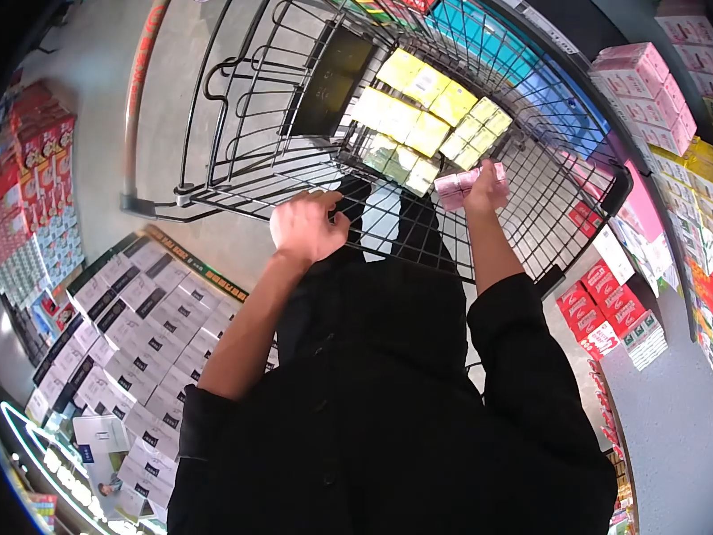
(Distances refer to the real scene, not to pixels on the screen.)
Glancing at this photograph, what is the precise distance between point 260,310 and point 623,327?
50.33 inches

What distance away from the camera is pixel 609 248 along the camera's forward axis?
2.346 ft

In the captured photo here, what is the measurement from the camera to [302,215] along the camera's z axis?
360mm

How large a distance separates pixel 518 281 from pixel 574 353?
1.556 metres

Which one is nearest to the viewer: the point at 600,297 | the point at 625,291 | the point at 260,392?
the point at 260,392

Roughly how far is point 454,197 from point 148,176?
1.436 meters

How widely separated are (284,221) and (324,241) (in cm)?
6.2

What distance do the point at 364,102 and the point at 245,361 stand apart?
1.691ft

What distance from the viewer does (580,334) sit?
91.2cm

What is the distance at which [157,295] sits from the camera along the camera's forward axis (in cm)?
119.0

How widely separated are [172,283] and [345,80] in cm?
136.3

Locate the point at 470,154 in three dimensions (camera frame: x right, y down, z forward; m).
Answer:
(0.222, -0.227, 0.477)

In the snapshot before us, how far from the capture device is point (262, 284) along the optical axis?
1.089 ft

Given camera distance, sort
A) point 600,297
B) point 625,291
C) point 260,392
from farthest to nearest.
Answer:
point 600,297, point 625,291, point 260,392

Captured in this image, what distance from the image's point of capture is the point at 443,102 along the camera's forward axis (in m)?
0.446

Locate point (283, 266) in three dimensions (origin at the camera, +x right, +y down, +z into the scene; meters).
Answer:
(-0.094, -0.001, 0.344)

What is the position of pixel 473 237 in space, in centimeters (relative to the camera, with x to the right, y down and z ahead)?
(18.7, -4.9, 40.9)

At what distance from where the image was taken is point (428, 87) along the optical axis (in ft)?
1.445

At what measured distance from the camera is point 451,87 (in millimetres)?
424

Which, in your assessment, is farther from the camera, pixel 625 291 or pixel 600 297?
pixel 600 297

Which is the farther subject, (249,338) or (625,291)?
(625,291)

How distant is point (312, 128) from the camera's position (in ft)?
1.551
